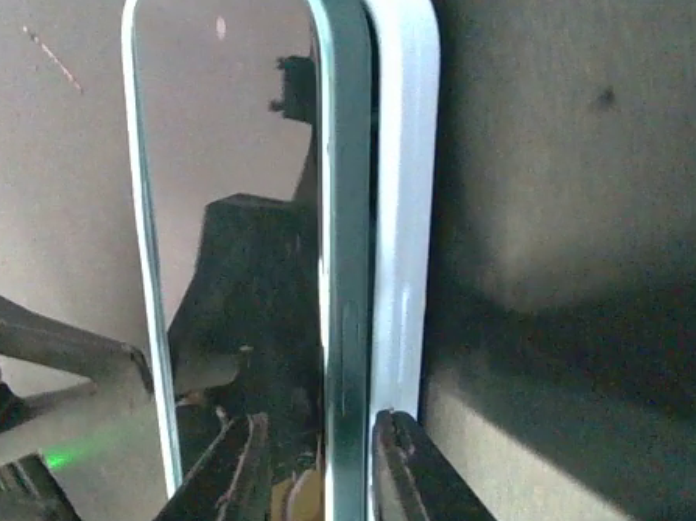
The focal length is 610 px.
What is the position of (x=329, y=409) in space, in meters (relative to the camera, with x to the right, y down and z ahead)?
(-0.003, 0.023, 0.097)

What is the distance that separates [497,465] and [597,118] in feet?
0.191

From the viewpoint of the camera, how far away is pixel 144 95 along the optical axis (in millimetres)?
123

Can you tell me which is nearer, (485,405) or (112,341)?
(485,405)

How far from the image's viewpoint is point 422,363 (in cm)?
10.9

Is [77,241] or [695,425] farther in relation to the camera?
[77,241]

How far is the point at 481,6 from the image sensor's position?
8.3 cm

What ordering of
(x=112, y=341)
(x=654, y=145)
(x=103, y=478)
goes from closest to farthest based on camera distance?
1. (x=654, y=145)
2. (x=112, y=341)
3. (x=103, y=478)

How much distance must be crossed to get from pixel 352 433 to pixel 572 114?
5.8cm

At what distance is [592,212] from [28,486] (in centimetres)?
34.3

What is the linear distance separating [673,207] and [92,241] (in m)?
0.169

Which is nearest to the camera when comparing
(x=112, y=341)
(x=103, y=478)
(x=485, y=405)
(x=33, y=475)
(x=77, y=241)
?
(x=485, y=405)

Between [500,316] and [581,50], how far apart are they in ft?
0.131

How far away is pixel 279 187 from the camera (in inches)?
3.71

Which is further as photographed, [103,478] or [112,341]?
[103,478]

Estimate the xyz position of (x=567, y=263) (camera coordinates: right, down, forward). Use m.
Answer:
(0.030, 0.000, 0.085)

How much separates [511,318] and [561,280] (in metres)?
0.011

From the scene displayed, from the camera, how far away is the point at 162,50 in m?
0.113

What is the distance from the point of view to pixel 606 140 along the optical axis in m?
0.077

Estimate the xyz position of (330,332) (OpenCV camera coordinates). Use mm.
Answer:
(-3, 10, 90)

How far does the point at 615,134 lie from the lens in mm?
76

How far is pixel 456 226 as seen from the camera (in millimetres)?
96

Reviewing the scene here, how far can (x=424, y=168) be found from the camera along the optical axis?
0.089 meters
